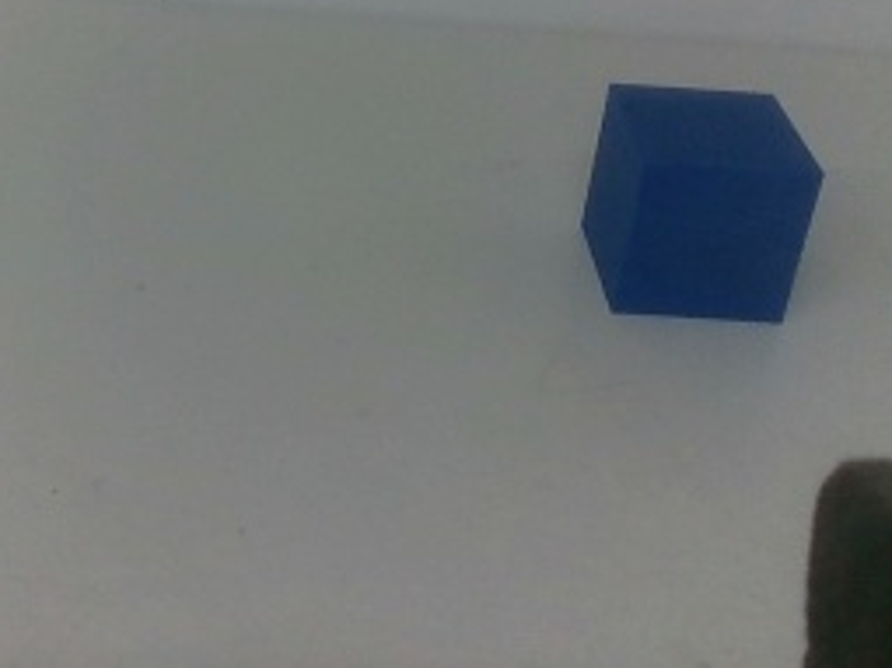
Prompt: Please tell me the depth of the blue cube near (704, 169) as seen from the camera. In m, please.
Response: 0.437 metres

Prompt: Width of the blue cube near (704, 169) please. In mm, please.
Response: 66 millimetres

